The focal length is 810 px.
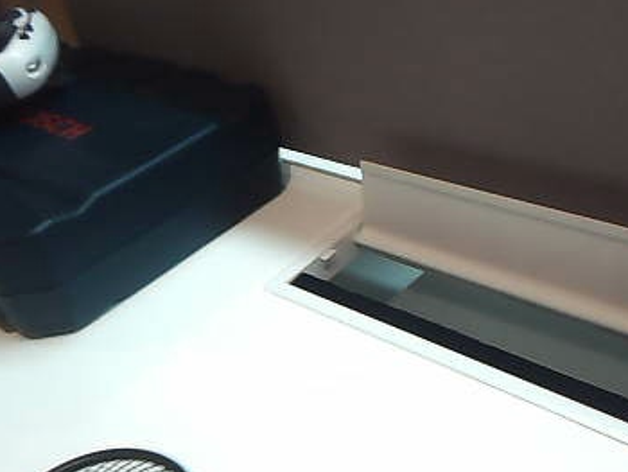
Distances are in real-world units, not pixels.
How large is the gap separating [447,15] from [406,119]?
96mm

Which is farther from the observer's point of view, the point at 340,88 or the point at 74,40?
the point at 74,40

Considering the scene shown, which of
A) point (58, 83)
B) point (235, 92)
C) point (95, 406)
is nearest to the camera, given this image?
point (95, 406)

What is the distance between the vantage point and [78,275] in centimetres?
58.7

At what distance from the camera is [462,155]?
60.3cm

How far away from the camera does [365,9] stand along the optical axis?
1.943 feet

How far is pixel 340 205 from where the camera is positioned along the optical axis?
0.69 meters

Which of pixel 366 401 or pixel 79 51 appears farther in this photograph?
pixel 79 51

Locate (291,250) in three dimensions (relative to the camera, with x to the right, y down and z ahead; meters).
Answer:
(-0.018, 0.011, 0.648)

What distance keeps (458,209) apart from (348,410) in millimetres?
174

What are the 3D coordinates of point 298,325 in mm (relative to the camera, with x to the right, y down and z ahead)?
(-11, 63, 565)

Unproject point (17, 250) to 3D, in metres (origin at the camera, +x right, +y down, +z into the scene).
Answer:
(-0.203, 0.010, 0.559)

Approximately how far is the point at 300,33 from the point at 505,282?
25.3cm

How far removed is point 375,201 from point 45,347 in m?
0.27

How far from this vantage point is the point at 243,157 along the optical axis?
0.68m

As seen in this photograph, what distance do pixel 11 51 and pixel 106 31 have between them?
0.15 metres

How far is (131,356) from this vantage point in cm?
57.0

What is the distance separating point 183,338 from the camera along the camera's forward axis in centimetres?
57.6

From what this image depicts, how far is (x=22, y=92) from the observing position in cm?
71.0

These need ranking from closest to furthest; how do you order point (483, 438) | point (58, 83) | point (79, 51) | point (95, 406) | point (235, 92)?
point (483, 438)
point (95, 406)
point (235, 92)
point (58, 83)
point (79, 51)

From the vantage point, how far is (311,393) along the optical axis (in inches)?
19.89

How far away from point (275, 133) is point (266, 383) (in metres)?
0.26
